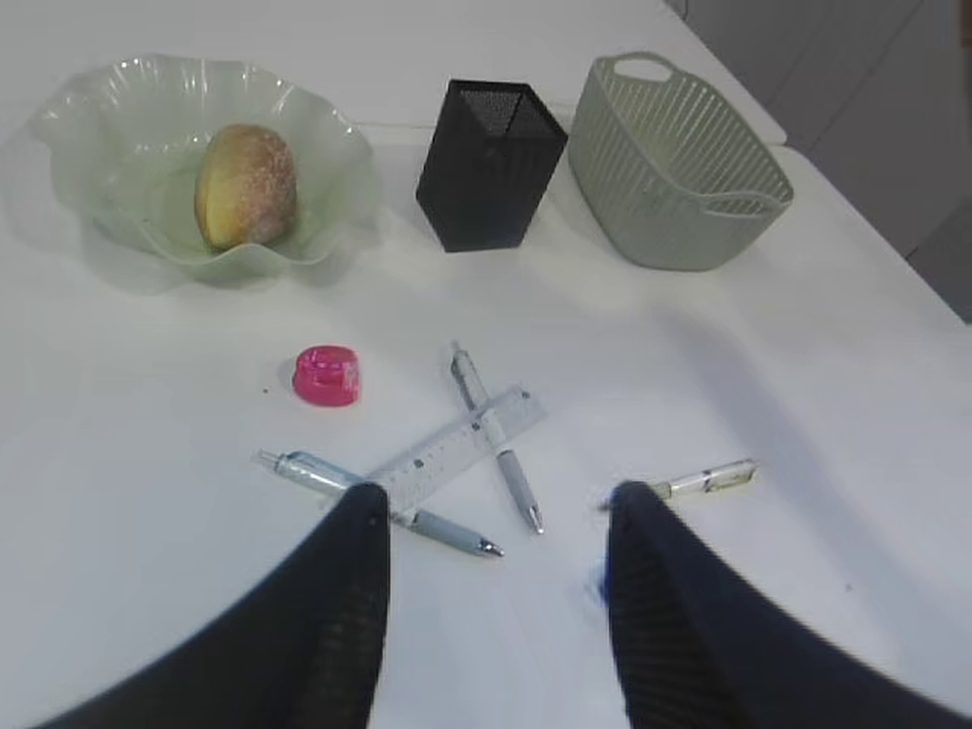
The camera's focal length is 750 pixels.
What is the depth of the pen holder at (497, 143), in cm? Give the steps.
Physical size ≈ 13.4 cm
Edges: (465, 250), (515, 84)
Apparent size = √((515 − 465)² + (250 − 84)²) = 173 px
Distance from the camera = focal length × physical size ÷ apparent size = 750 × 13.4 ÷ 173 = 58.1 cm
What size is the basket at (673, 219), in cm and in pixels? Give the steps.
Physical size ≈ 21.5 cm
Edges: (588, 77), (738, 252)
Apparent size = √((738 − 588)² + (252 − 77)²) = 230 px
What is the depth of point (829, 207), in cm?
88.5
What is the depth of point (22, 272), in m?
0.458
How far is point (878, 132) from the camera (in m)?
1.869
